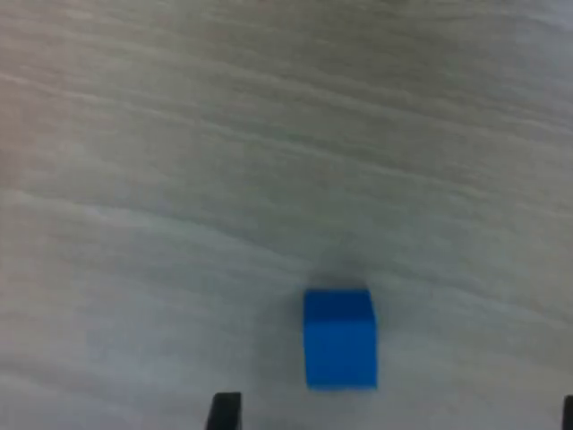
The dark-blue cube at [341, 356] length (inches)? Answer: 1.4
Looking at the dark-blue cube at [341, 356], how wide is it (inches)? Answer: 1.0
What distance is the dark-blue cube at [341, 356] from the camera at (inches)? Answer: 7.5
